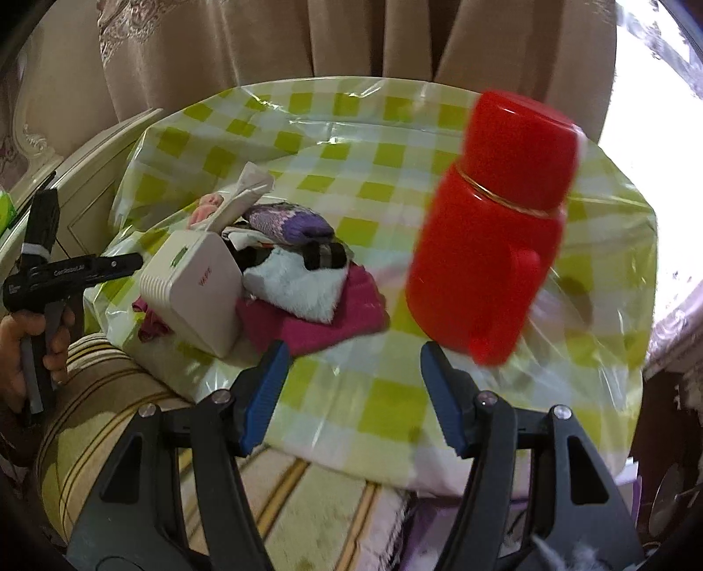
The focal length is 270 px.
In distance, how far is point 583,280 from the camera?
0.277m

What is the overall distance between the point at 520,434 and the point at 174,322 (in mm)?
253

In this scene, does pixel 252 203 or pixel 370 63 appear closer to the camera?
pixel 252 203

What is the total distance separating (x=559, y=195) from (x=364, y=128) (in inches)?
18.17

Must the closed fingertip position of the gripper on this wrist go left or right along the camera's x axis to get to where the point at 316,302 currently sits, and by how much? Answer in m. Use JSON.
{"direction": "left", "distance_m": 0.038}

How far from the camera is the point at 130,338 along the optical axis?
26.6 cm

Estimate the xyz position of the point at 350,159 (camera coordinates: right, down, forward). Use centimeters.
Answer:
(-0.8, -23.0, 51.0)

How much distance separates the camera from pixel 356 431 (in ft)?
0.697

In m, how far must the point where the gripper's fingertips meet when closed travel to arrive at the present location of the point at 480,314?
0.125

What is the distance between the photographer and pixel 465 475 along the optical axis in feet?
0.581

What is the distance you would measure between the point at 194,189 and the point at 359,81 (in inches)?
16.08

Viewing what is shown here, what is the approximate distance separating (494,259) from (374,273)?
0.175 m

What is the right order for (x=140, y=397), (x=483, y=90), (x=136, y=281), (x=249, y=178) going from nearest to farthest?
(x=140, y=397) → (x=249, y=178) → (x=136, y=281) → (x=483, y=90)

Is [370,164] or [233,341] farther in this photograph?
[370,164]

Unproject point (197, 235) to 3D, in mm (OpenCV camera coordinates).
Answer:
(-138, -34, 208)

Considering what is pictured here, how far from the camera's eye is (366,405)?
228 millimetres

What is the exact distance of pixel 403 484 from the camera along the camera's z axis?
181mm

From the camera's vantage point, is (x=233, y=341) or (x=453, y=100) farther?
(x=453, y=100)

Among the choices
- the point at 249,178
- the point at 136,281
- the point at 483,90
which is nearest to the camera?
the point at 249,178

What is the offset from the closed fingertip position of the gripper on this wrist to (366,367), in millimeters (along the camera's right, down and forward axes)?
(10, 54, 124)

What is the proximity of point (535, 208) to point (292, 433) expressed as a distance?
26.5 cm

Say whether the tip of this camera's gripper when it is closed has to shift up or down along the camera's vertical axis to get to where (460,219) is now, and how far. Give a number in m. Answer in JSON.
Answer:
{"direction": "up", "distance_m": 0.075}

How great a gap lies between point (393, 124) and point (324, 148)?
0.153 meters

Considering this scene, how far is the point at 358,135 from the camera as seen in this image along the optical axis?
51.3cm

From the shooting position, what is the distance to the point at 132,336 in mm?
268

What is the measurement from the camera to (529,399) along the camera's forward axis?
215mm

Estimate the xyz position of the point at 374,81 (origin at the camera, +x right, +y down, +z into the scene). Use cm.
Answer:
(4.1, -40.6, 46.7)
